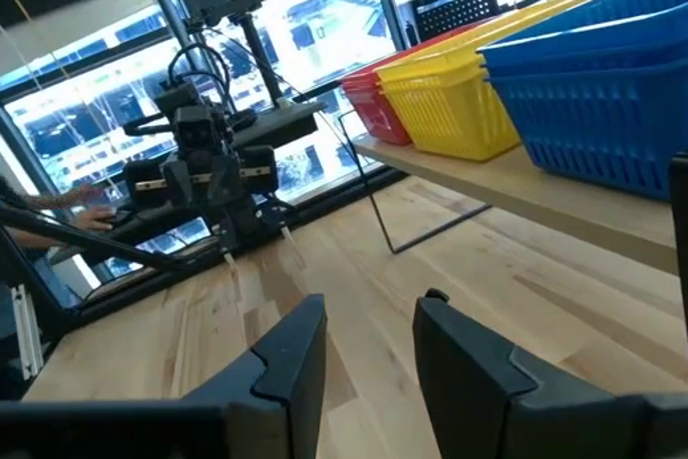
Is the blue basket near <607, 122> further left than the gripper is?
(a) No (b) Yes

a

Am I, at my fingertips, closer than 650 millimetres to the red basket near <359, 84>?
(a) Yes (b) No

a

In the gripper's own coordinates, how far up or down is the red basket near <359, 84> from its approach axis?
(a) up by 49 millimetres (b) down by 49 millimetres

a

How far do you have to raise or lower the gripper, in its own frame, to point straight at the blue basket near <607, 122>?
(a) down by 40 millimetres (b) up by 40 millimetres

b

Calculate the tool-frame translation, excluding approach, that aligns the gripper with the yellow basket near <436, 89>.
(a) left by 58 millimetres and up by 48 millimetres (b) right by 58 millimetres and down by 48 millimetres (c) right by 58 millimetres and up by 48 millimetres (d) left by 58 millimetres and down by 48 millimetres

c

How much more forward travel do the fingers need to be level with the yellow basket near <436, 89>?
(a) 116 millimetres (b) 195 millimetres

b

